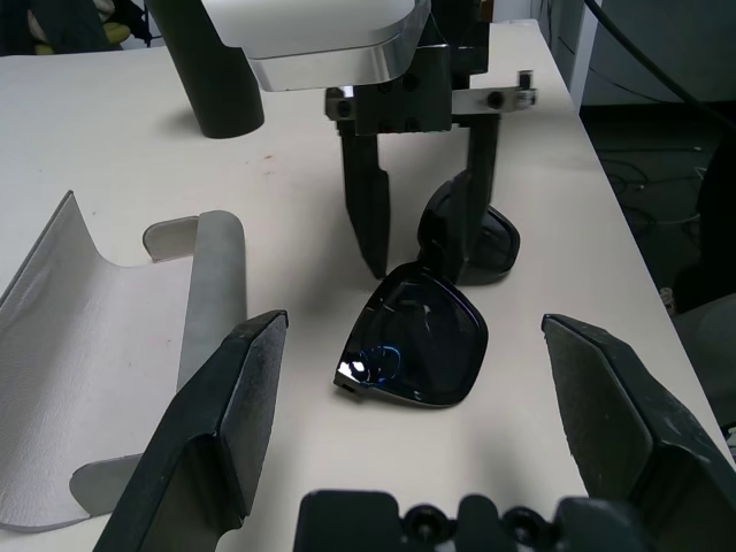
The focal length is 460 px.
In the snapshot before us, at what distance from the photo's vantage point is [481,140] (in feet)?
0.59

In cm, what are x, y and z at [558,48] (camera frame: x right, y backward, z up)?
(66.4, -154.2, 80.2)

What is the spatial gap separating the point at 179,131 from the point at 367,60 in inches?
14.72

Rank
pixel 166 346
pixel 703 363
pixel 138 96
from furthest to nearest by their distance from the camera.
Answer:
pixel 138 96, pixel 703 363, pixel 166 346

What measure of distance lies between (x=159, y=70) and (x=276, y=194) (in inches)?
17.30

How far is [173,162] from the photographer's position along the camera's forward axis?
37.2 centimetres

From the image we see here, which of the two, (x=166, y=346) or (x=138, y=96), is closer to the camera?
(x=166, y=346)

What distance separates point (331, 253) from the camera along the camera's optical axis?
0.830 ft

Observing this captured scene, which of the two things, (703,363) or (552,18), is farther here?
(552,18)

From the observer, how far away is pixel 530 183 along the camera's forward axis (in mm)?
284

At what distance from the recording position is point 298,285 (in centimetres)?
23.4

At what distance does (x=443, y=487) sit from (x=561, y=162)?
0.24m

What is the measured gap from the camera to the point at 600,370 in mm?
88

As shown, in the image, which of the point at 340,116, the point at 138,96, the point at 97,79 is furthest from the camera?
the point at 97,79

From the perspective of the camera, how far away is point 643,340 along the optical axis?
0.593 ft

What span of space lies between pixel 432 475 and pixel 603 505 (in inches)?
3.88

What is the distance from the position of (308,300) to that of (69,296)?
0.388ft

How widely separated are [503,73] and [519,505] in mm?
427

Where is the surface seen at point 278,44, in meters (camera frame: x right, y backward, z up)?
(-0.021, -0.105, 0.055)

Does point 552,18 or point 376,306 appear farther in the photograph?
point 552,18

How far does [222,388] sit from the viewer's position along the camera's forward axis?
0.08 meters

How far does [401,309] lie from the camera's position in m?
0.19

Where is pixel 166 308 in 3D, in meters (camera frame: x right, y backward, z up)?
(-0.106, -0.234, -0.016)
